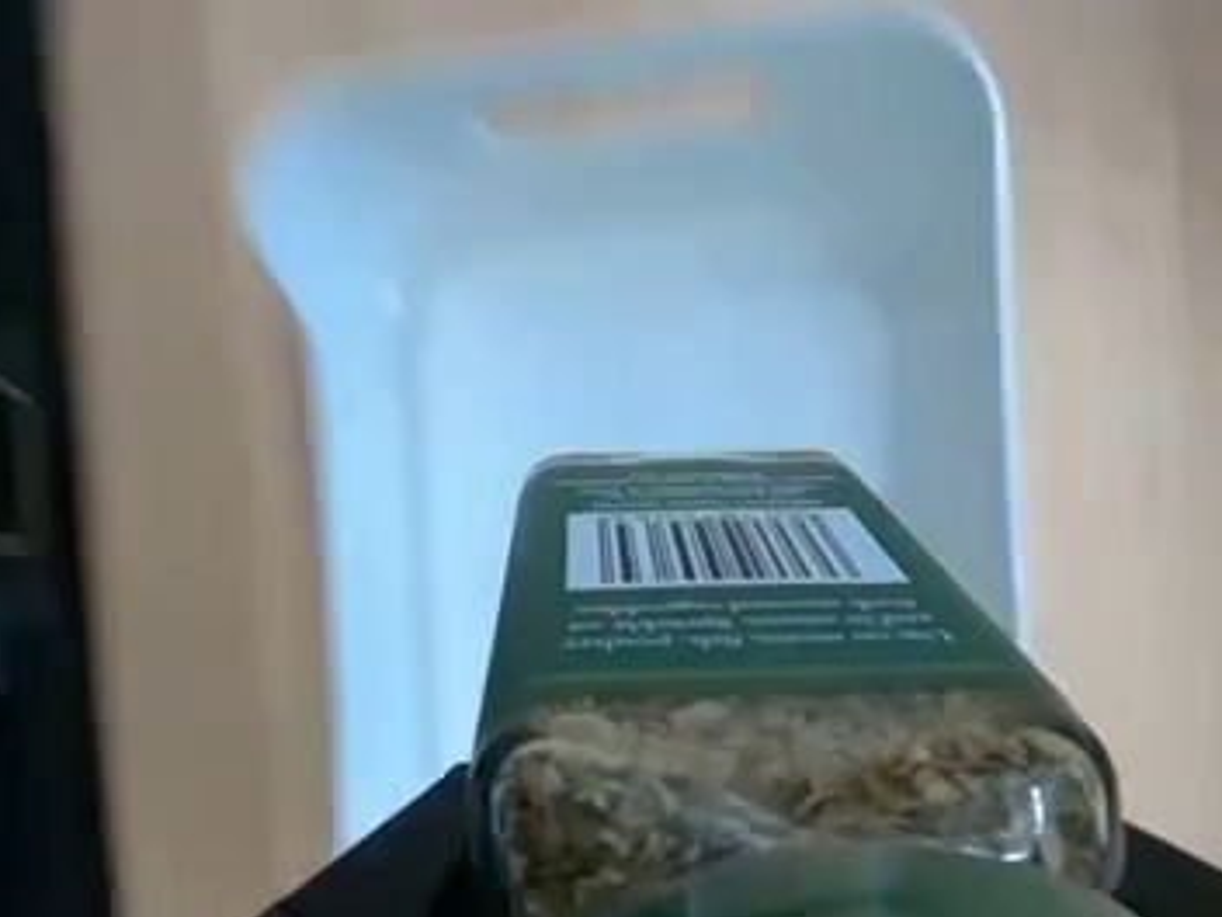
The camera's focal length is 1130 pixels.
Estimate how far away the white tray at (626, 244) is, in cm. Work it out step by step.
Real span ≈ 17.6 cm
Edge pixels: (313, 465), (1013, 360)
Apparent span = sqrt((1013 - 313)^2 + (465 - 360)^2) = 708 px
Depth = focal length * real span / apparent span = 1130 * 17.6 / 708 = 28.1 cm
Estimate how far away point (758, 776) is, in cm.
7.6
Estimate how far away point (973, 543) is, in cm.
26.5
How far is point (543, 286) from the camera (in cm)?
27.9
